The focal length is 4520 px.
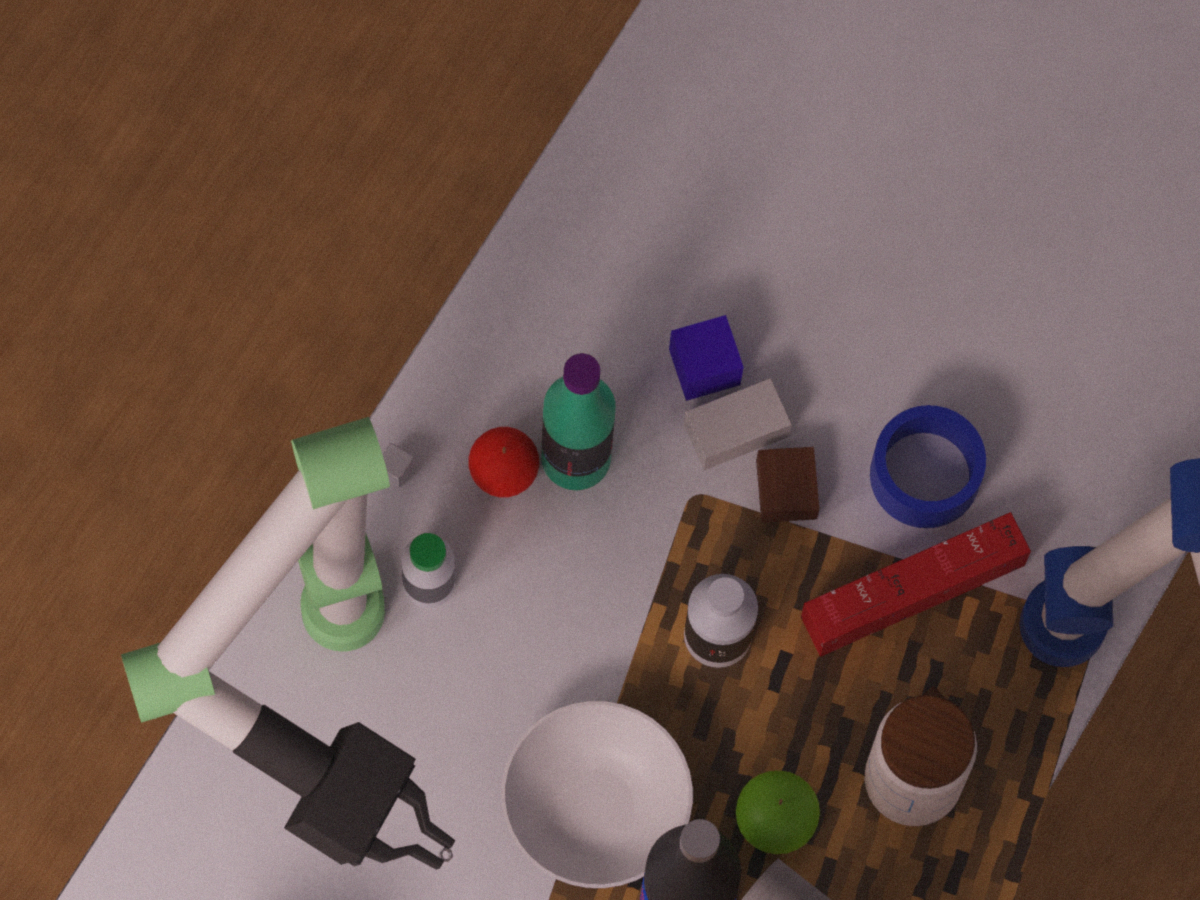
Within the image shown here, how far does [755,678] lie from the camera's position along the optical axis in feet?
12.51

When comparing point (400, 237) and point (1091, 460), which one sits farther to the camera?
point (400, 237)

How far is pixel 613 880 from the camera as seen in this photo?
371.9 centimetres

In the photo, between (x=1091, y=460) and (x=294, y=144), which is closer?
(x=1091, y=460)

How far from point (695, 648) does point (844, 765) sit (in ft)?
0.52

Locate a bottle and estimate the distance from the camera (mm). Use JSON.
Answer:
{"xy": [428, 570], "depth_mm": 3741}

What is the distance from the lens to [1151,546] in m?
3.55

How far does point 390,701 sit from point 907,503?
1.531 feet

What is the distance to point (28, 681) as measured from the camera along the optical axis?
4.65 m

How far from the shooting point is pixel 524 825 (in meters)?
3.75

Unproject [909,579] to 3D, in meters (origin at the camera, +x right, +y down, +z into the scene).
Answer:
(0.260, 0.109, 3.794)

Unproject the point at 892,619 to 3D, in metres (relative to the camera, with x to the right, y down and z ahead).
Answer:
(0.247, 0.143, 3.810)

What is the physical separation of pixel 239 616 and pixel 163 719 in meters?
1.35

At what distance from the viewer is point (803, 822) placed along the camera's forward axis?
3719 mm

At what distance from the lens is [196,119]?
4844mm

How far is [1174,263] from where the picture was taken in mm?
3937

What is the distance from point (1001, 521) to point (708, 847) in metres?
0.50

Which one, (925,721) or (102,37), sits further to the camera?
(102,37)
